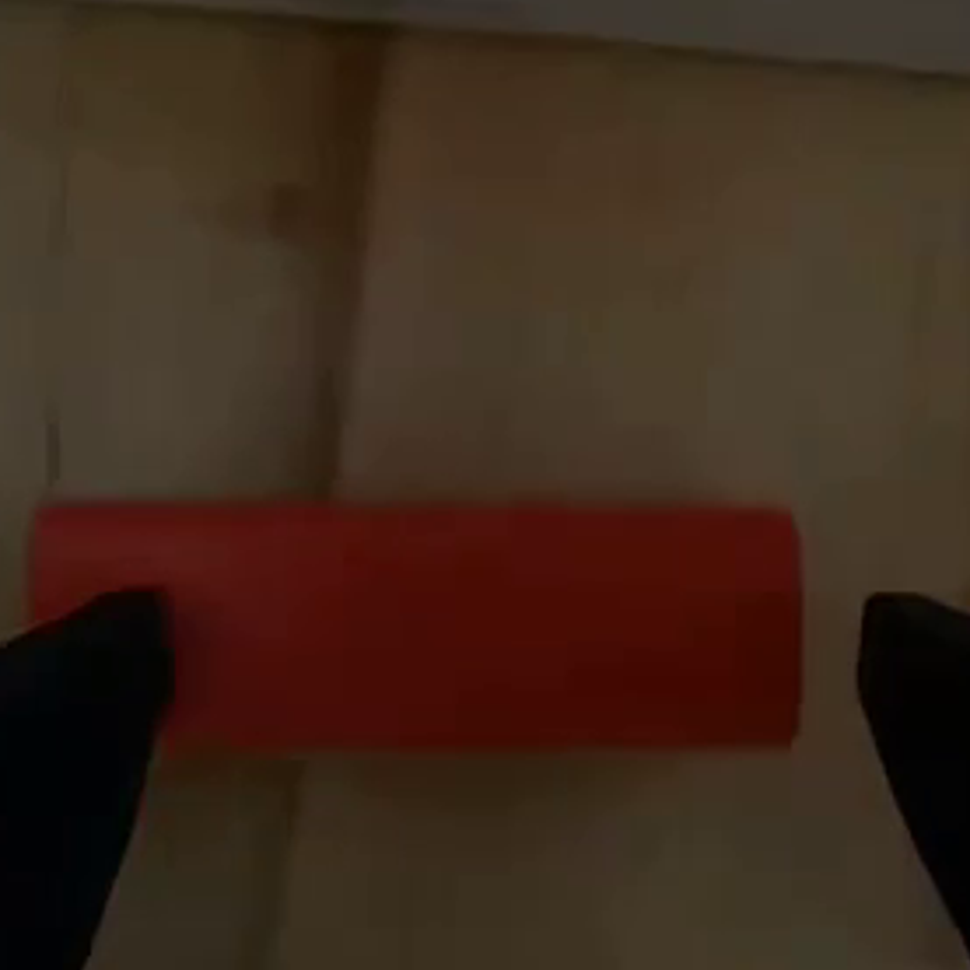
Figure out the length of the red block.
Answer:
58 mm.
check: width of the red block < 60 mm?
Answer:
Yes.
